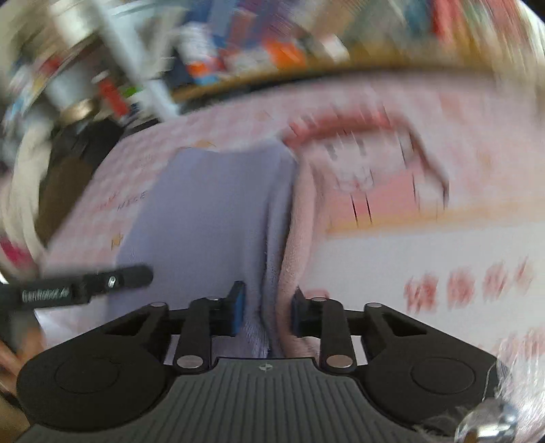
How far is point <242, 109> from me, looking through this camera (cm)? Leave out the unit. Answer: 43.2
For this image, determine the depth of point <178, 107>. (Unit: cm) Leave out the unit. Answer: 54.2
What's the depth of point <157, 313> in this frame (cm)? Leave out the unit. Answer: 8.1
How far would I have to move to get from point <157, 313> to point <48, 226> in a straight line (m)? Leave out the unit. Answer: 0.560
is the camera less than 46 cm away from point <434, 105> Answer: yes
